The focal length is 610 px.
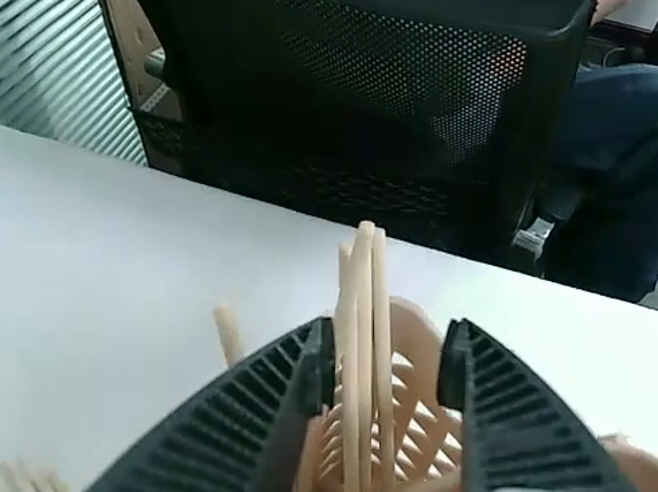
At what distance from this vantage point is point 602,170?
620 mm

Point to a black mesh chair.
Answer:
(361, 57)

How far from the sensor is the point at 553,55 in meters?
0.380

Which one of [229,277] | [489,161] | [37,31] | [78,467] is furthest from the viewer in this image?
[37,31]

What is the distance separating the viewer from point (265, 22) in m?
0.454

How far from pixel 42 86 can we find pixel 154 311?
76.3cm

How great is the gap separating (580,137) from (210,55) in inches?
14.67

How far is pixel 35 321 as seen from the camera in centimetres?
36.1

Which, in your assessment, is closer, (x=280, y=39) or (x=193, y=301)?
(x=193, y=301)

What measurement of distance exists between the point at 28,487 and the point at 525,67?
1.236 feet

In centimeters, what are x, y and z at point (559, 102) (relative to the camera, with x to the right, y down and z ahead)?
(16.4, -10.3, 42.4)

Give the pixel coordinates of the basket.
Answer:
(415,461)

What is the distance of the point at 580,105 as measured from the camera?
0.595 metres

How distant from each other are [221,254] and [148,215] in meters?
0.059

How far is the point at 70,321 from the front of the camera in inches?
14.25

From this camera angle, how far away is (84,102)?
1075 millimetres

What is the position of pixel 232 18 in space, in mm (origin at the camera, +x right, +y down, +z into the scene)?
(-73, -174, 471)

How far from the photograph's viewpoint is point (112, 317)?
0.365 meters

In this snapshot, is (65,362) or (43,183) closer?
(65,362)
